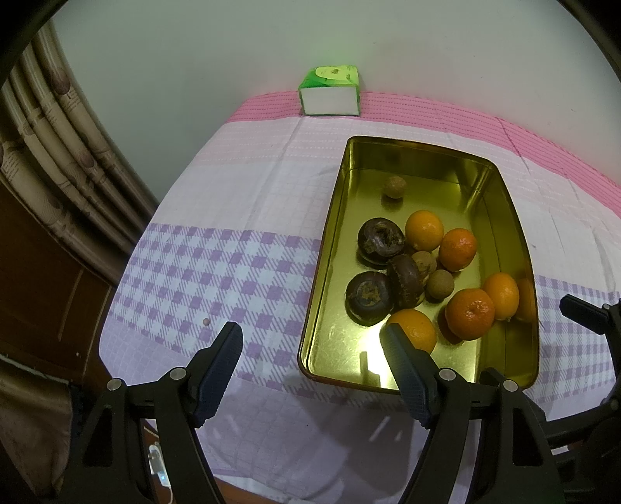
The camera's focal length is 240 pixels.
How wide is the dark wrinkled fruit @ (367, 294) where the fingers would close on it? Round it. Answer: Approximately 4 centimetres
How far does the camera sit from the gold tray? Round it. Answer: Approximately 23 centimetres
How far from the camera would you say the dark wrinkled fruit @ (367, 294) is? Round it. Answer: Approximately 17 centimetres
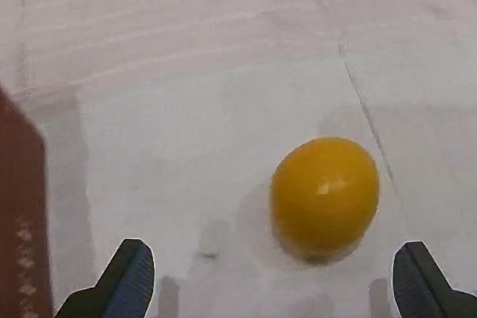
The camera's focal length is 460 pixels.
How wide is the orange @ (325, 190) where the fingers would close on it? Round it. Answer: Approximately 3 centimetres
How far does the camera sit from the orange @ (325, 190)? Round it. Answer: Approximately 14 centimetres
